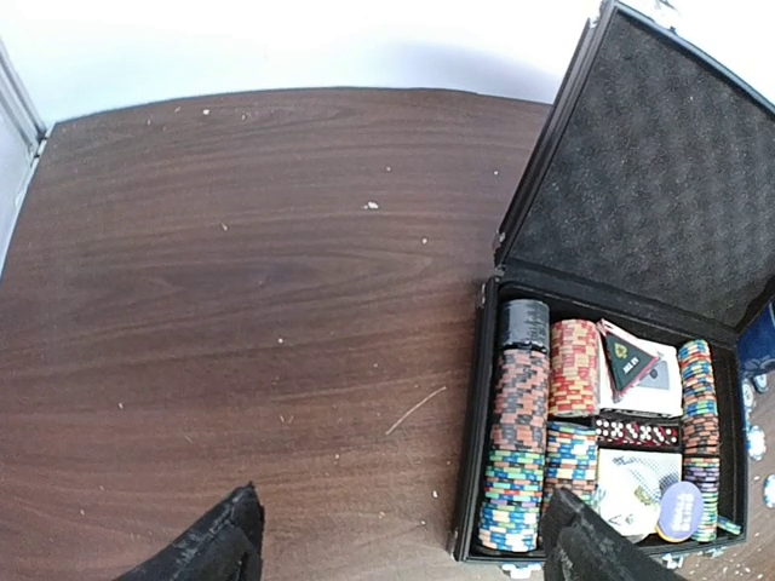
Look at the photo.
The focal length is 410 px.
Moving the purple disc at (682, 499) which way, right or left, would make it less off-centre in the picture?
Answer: left
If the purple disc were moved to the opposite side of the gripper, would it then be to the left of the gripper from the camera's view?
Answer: yes
